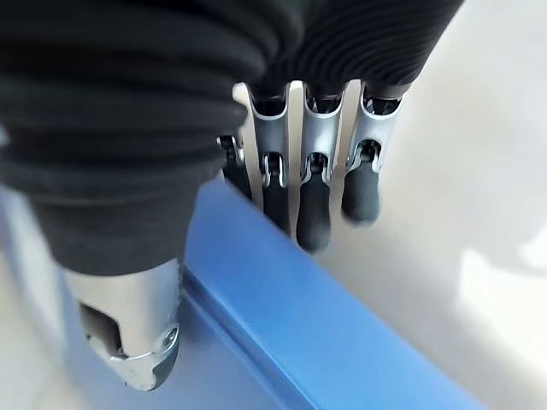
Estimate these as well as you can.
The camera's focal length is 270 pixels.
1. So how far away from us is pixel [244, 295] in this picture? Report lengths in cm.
9.0 centimeters.
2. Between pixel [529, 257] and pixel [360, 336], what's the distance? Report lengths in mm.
116 millimeters.
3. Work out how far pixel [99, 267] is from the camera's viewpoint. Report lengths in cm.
6.1 centimeters.
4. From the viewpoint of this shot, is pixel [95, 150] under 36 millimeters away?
No.
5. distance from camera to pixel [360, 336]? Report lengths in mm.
92 millimeters.
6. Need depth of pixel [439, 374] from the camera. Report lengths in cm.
9.8 centimeters.
